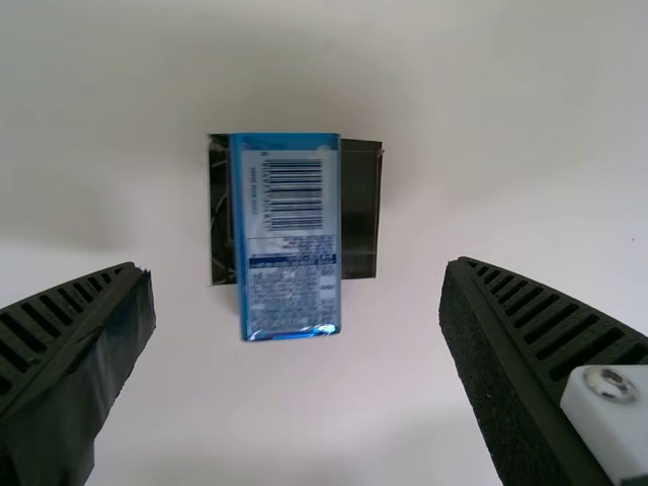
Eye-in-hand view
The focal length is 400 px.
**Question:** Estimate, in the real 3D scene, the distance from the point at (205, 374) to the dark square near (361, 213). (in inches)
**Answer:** 3.8 inches

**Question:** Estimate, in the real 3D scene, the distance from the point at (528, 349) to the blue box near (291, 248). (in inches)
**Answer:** 3.4 inches

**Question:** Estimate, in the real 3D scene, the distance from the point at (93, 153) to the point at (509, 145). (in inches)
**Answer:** 6.7 inches

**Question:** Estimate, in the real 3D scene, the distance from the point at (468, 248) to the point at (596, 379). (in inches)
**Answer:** 4.8 inches

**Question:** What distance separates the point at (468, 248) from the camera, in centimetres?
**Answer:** 18.1 centimetres

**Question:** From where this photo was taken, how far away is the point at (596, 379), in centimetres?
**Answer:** 6.3 centimetres

